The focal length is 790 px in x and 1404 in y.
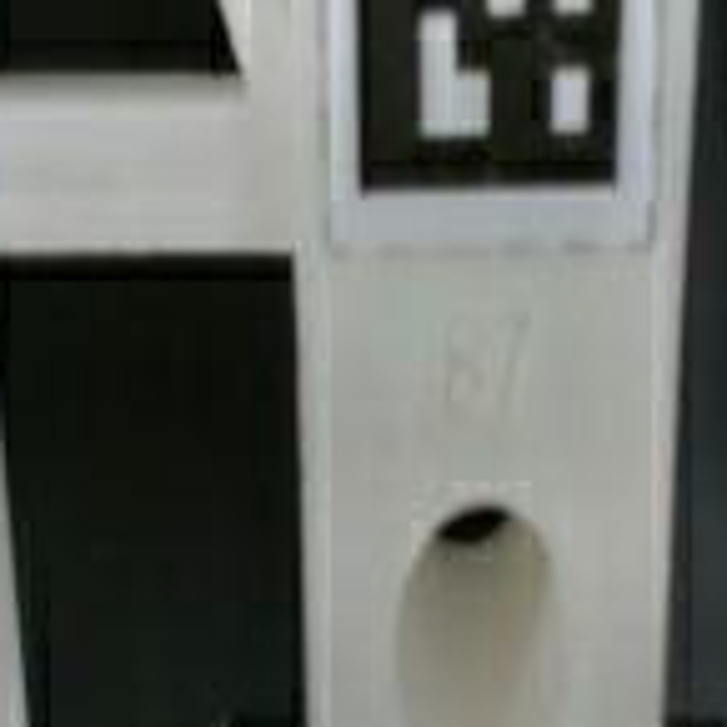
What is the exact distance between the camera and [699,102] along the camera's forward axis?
0.086 m

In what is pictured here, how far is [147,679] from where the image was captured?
0.332 feet

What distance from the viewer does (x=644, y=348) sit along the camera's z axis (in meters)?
0.060

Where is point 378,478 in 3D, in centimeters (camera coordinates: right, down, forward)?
(0.1, 0.5, 6.4)

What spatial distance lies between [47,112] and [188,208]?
12mm

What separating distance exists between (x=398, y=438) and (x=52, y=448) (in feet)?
0.172

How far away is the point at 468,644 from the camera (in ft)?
0.239

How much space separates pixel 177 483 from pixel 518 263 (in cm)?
5.2

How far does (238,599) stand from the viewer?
0.099 m

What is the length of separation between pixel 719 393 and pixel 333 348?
0.175ft

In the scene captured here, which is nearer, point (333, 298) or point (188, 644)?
point (333, 298)

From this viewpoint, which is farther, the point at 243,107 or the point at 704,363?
the point at 704,363

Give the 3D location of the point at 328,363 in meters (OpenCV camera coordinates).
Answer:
(-0.003, 0.000, 0.062)

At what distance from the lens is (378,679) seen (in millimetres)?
67

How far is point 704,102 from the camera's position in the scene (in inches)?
3.39

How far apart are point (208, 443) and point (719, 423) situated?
0.061 m

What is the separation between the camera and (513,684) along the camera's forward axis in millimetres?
71

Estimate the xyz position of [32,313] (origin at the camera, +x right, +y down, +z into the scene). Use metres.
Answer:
(-0.038, -0.003, 0.095)

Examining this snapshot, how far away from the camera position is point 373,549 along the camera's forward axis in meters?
0.065

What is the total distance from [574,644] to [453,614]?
1.3 centimetres

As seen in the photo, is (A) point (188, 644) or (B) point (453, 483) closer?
(B) point (453, 483)
